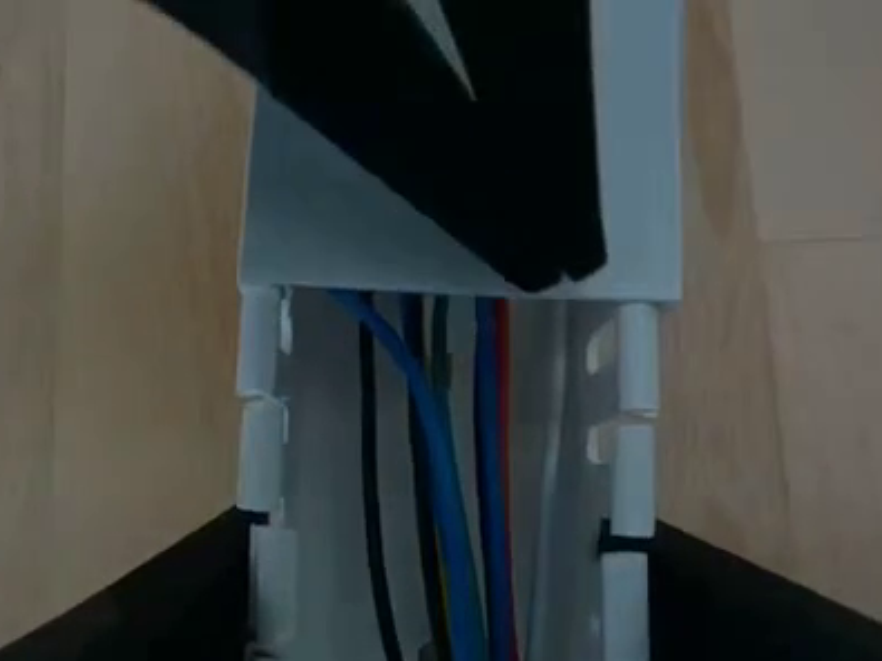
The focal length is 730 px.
1. In this wrist-cam shot, is the channel at pixel x=262, y=443 on the left or the right side of the fingers?
left
2. At what distance from the camera does the channel at pixel x=262, y=443 appear? Give it in mm.
90mm
3. To aim the TCP right at the channel at pixel x=262, y=443, is that up or down in the image?
up
